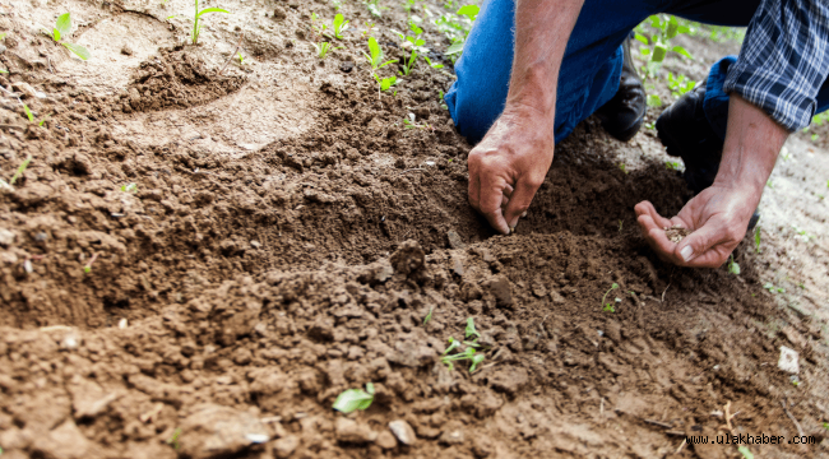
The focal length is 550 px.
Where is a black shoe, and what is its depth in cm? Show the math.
Location: (694, 142)
Edge pixels: (675, 102), (749, 230)
Size in pixels = √((749 - 675)² + (230 - 102)²) = 148 px
Physical size ≈ 21.9 cm
Distance = focal length · physical size / size in pixels = 550 · 21.9 / 148 = 81.4 cm
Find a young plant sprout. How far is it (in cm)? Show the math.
Location: (379, 65)
Edge pixels: (369, 37), (387, 89)
Size in pixels = √((387 - 369)² + (89 - 37)²) = 55 px
Physical size ≈ 7.5 cm
Distance = focal length · physical size / size in pixels = 550 · 7.5 / 55 = 75.0 cm
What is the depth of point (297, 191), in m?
0.57
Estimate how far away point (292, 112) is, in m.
0.66
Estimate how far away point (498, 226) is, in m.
0.62
